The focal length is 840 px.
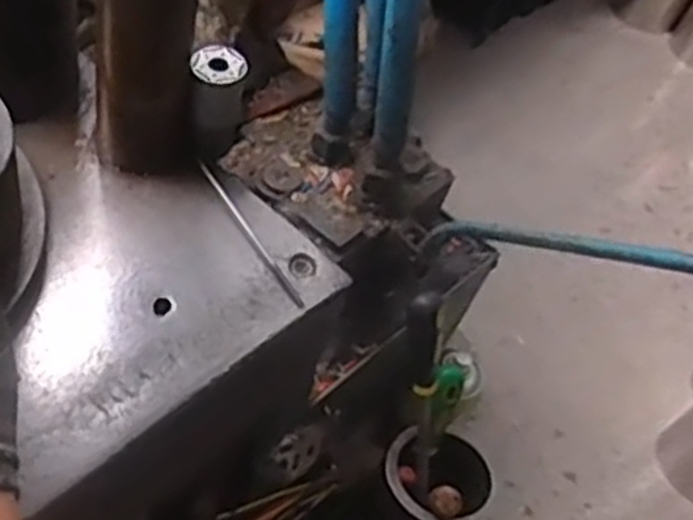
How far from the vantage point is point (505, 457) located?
1.044 meters

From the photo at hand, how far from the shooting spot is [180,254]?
57.4cm

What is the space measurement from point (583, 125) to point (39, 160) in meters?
1.083

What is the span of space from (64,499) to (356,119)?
43.7 centimetres

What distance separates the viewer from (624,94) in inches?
61.86

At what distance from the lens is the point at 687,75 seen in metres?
1.625

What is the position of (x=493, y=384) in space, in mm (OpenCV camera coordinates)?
(167, 157, 1100)

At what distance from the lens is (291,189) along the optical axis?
0.755 meters

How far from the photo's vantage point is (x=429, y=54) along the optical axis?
58.45 inches

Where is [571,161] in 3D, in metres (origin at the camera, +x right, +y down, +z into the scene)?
(0.316, -0.138, 1.431)

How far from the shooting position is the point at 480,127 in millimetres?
1420

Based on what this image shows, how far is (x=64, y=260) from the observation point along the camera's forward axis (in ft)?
1.787

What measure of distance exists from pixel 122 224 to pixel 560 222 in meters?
0.891

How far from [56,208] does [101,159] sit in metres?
0.058

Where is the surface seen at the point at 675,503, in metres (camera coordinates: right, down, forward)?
(0.362, 0.287, 1.072)

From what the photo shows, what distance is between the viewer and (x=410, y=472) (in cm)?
84.6

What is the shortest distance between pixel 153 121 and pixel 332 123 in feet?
0.668

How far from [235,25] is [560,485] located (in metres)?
0.637
